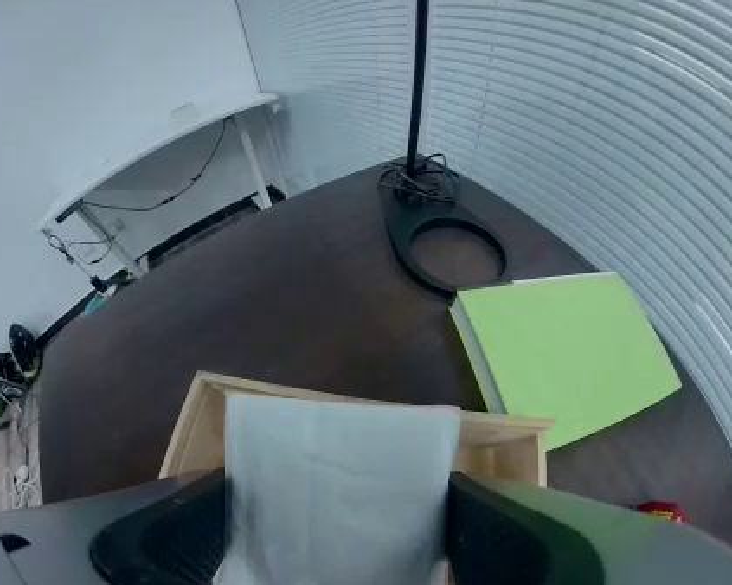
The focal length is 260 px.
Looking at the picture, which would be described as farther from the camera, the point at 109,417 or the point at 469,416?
the point at 109,417

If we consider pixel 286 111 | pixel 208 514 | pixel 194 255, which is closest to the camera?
pixel 208 514

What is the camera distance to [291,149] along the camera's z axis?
135.5cm

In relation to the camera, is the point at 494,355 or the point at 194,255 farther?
the point at 194,255

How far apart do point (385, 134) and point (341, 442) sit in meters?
0.87

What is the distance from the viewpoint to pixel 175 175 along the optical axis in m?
1.26

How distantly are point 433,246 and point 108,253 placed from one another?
1.85 m

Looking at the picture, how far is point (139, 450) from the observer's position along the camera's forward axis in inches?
6.86

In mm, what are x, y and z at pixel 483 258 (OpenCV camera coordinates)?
(150, -46, 332)

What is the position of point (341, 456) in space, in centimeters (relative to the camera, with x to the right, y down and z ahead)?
(-0.6, 4.6, 6.5)

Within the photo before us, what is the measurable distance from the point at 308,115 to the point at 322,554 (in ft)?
4.32

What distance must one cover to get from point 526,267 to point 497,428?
0.26 m

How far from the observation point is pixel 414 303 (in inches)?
11.34

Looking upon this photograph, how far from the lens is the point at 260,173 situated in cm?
153.6

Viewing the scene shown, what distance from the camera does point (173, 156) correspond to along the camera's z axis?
3.880ft

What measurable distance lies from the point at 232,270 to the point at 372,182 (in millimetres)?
281

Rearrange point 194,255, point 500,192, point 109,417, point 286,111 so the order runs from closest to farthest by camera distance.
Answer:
point 109,417, point 194,255, point 500,192, point 286,111

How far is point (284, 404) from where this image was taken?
7.1 cm

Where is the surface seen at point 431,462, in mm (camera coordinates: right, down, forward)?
(20, 48, 65)

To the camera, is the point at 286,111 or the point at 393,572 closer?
the point at 393,572

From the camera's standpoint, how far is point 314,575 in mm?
51

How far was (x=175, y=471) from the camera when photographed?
110 mm

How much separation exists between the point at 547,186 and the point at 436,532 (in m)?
0.57
